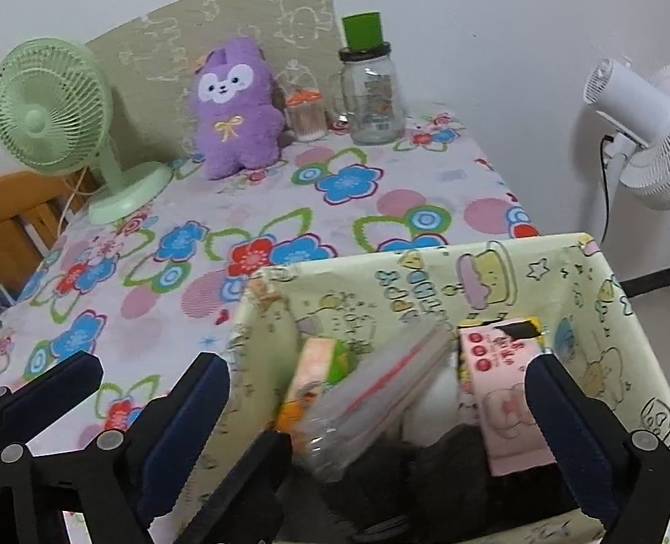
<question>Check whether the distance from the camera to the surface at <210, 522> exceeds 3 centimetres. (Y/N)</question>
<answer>Y</answer>
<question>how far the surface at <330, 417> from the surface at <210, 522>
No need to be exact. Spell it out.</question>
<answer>ten centimetres</answer>
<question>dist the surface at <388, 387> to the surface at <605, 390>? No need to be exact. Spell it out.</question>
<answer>eleven centimetres</answer>
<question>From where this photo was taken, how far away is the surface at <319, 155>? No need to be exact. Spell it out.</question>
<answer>fifty-five centimetres</answer>
